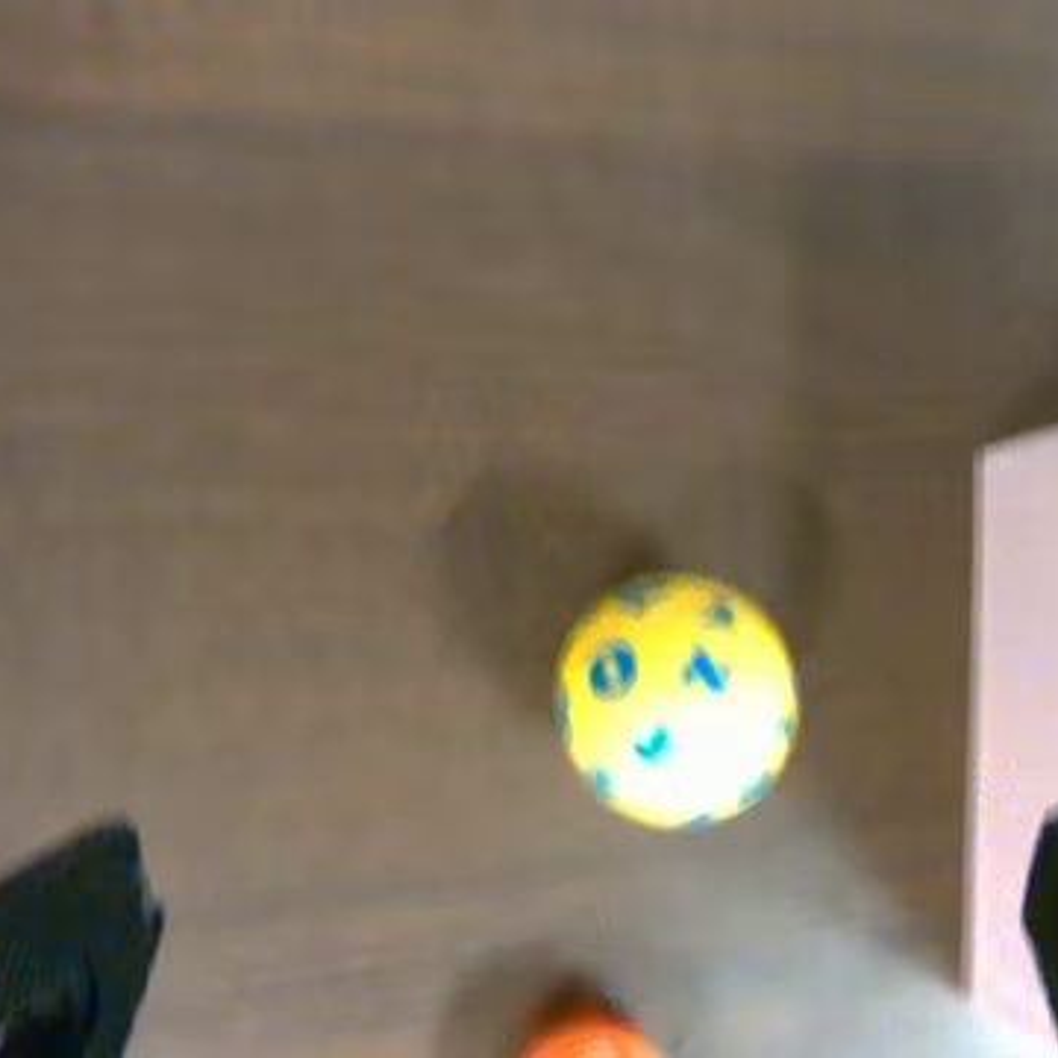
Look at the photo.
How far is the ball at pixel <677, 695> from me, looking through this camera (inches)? 9.4
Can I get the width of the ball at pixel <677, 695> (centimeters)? 6.3
